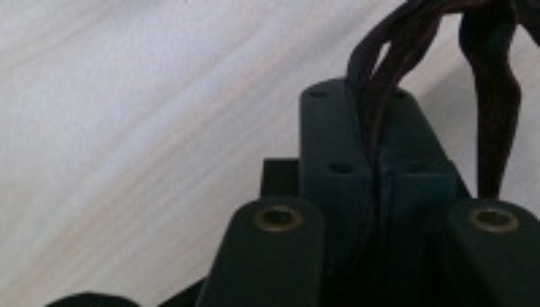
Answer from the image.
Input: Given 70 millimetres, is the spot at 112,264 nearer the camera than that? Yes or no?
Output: no
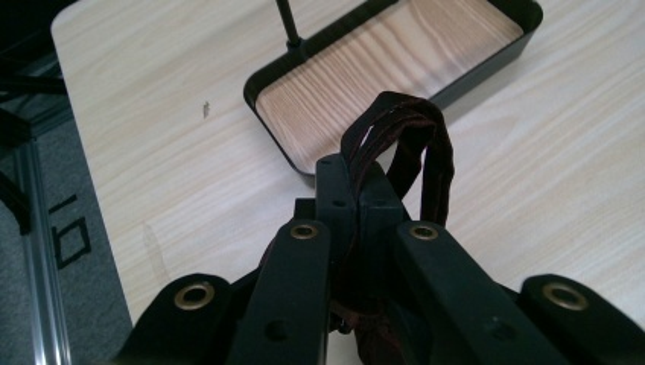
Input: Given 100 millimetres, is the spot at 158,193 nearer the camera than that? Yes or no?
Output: no
